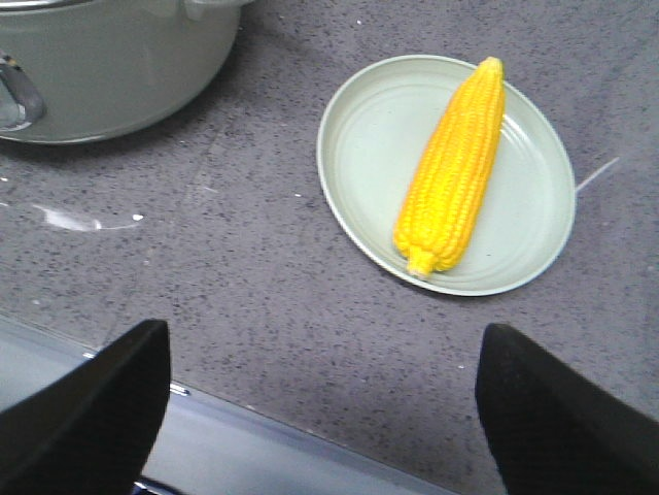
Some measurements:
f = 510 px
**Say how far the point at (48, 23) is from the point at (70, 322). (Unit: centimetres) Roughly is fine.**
roughly 17 cm

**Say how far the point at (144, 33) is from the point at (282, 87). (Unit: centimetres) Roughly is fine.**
roughly 15 cm

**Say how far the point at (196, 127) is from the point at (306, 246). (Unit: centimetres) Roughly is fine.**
roughly 12 cm

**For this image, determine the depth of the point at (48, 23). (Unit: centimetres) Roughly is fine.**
Estimated at 24 cm.

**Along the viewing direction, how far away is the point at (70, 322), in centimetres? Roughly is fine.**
31 cm.

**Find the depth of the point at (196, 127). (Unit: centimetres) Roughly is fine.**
Estimated at 38 cm.

